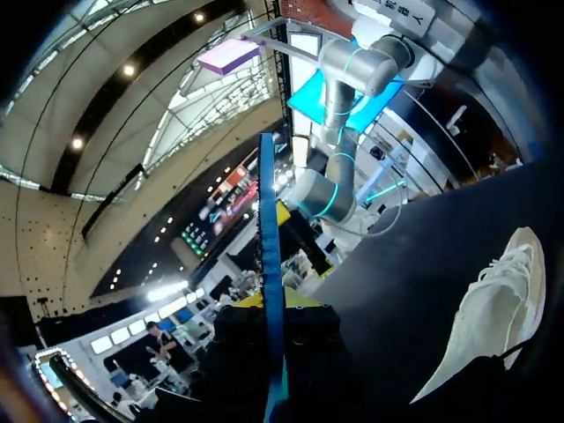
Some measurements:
**I want to know how far the surface at (174, 241) is from the camera. In metres, please. A rough figure will do.**
Roughly 6.7 m

**I want to know how far the surface at (320, 85) is from the camera. In metres, please. A rough figure will do.**
Roughly 1.2 m

**Estimate depth: the surface at (265, 59). In metres, please. A rough figure will do.**
Roughly 3.7 m

**I'd like to know which is nearer the camera: the surface at (382, 186) or the surface at (233, 323).**
The surface at (233, 323)

**How far away does the surface at (185, 89) sit from the point where this was shot (metres)? A rough figure will do.**
Roughly 3.5 m

**Quick one: depth of the surface at (362, 85) (metres)? A rough figure will do.**
Roughly 0.3 m

